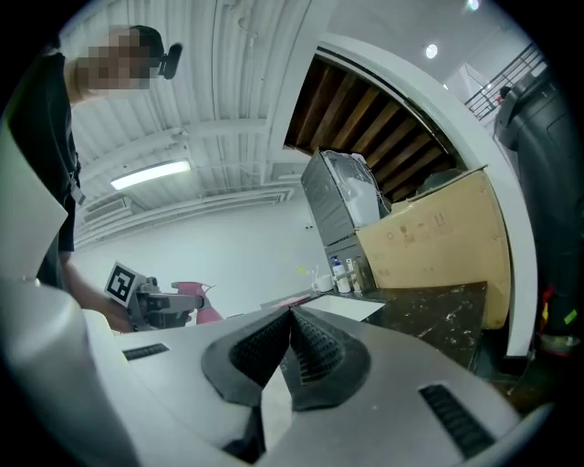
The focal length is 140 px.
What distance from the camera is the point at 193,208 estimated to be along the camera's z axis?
221.5 cm

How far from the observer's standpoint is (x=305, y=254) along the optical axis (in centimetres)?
289.2

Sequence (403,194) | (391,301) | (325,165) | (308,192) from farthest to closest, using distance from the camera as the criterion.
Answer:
(403,194), (308,192), (325,165), (391,301)

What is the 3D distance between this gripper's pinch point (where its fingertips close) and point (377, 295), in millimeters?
557

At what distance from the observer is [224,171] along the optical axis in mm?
2209

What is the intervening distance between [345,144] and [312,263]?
2.259 meters

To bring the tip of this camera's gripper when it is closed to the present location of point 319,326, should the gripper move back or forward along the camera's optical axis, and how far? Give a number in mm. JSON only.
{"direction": "back", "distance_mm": 32}

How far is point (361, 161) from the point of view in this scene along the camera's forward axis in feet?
4.189

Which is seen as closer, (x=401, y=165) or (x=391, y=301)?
(x=391, y=301)

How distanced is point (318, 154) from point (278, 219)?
1.942 metres

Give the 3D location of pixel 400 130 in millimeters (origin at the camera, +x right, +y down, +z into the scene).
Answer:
(1400, -1346, 1271)

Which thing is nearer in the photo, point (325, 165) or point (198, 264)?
point (325, 165)

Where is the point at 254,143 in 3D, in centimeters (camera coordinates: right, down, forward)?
(-59.1, -139.9, 187.1)

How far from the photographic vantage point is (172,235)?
2.237m

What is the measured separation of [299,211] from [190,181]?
2362 mm

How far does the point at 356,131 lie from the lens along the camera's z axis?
1.500m

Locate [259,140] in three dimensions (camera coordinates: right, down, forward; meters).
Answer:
(-0.500, -1.436, 1.838)

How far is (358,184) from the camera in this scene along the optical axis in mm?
1073

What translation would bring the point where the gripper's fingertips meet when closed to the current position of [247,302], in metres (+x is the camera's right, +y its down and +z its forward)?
(-0.801, 1.182, 2.182)

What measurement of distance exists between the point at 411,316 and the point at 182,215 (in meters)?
3.289

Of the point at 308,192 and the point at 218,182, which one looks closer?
the point at 308,192

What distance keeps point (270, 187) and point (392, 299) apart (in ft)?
8.925

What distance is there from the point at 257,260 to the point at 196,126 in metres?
2.330

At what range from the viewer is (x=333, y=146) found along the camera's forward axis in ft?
5.954

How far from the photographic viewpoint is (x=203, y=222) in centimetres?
249.4

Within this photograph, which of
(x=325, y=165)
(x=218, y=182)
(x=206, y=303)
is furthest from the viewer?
(x=218, y=182)

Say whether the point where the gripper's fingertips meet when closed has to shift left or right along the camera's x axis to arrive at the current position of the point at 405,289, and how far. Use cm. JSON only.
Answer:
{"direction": "right", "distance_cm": 43.2}
